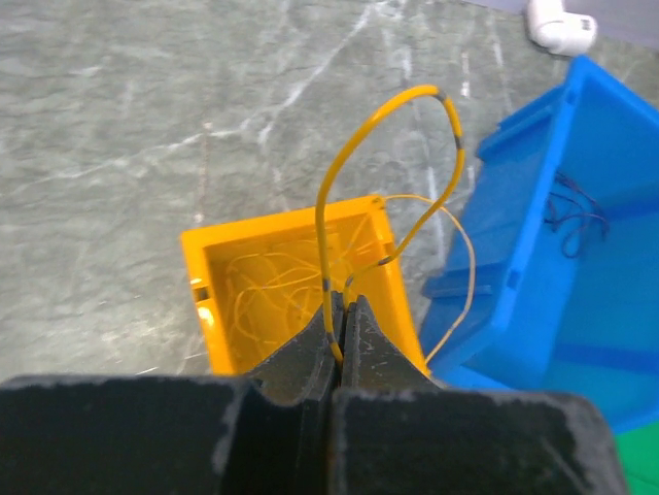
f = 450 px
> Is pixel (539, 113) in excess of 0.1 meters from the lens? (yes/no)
yes
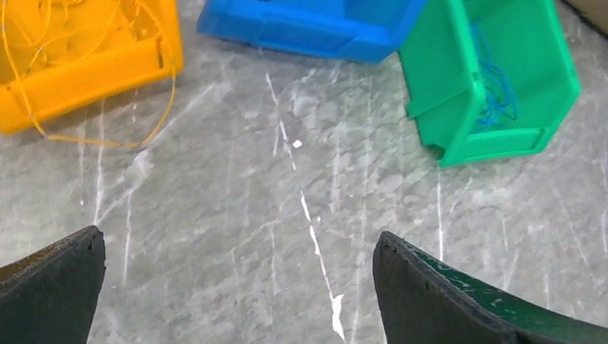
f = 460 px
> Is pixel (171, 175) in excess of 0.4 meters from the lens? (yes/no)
no
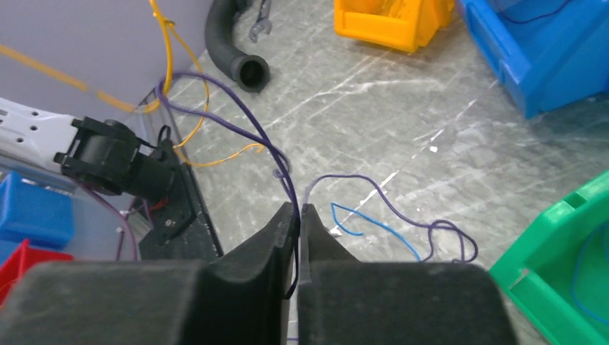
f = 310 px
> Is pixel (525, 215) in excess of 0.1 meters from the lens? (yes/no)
yes
